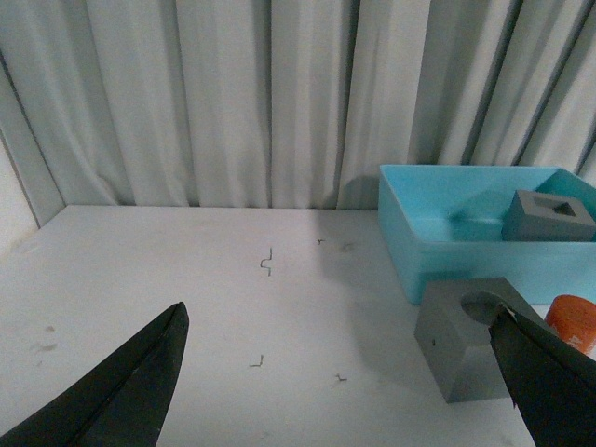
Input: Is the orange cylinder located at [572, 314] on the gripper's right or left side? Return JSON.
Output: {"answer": "right"}
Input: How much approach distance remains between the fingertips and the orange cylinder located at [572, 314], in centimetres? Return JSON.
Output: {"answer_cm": 18.9}
